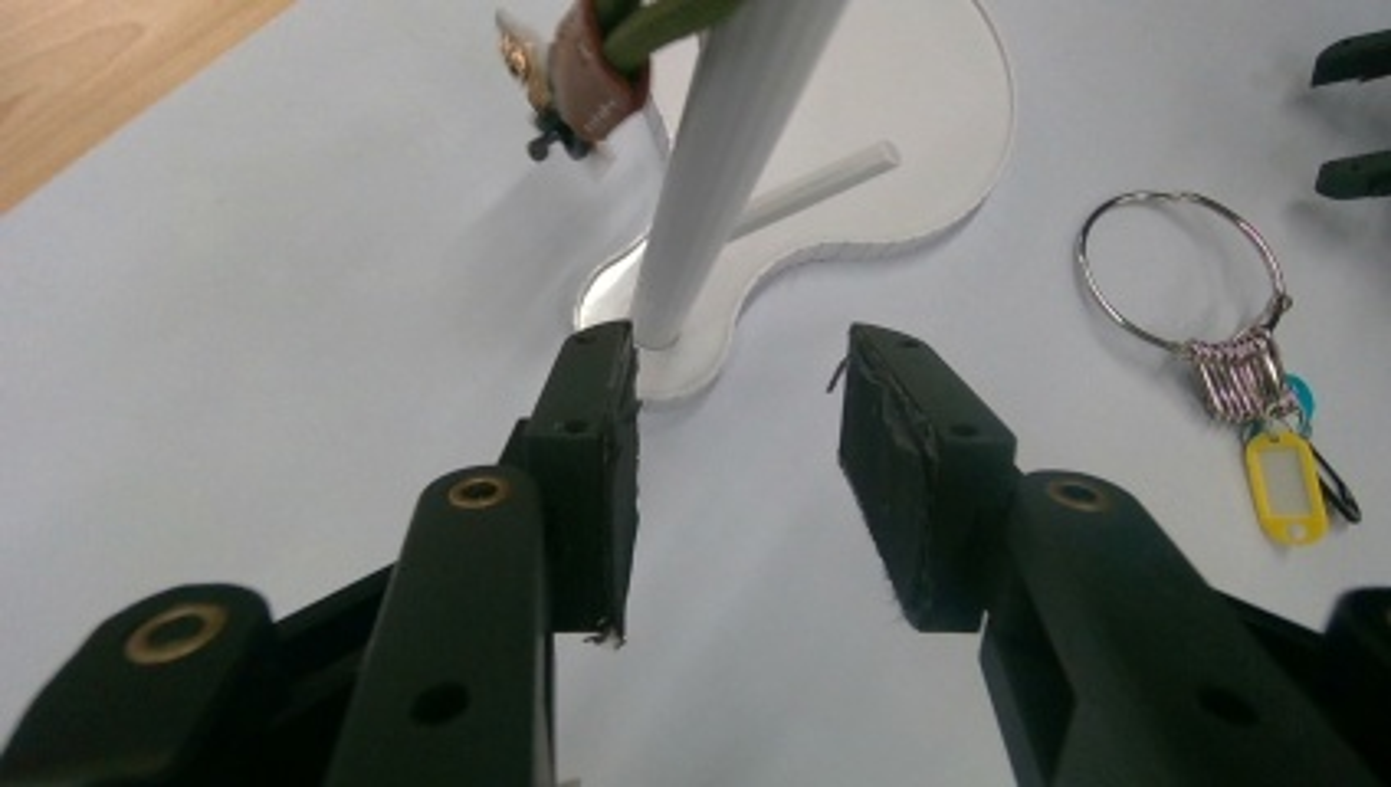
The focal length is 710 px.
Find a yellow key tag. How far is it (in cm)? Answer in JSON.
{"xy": [1281, 467], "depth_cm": 29.8}
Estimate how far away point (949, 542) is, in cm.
8.0
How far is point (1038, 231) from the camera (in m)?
0.316
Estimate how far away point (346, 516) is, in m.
0.235
